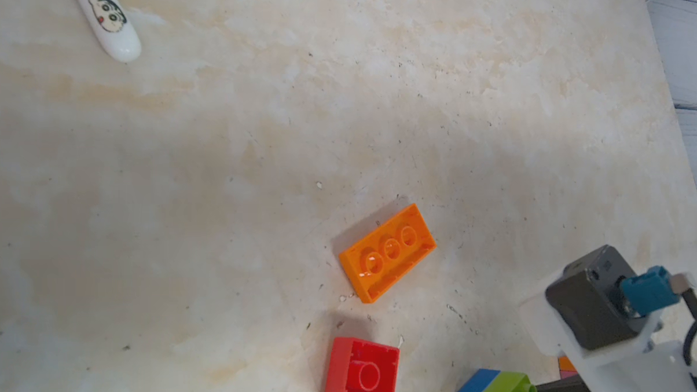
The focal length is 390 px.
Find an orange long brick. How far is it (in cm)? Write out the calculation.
Location: (386, 254)
Edges: (373, 231), (404, 274)
Span in pixels = √((404 - 373)² + (274 - 231)²) = 53 px
Real span ≈ 3.0 cm
Depth = focal length · real span / span in pixels = 390 · 3.0 / 53 = 22.1 cm
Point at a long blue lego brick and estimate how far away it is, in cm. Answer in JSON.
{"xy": [472, 389], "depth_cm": 25.1}
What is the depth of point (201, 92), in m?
0.204
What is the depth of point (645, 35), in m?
0.638
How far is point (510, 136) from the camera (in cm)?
35.3
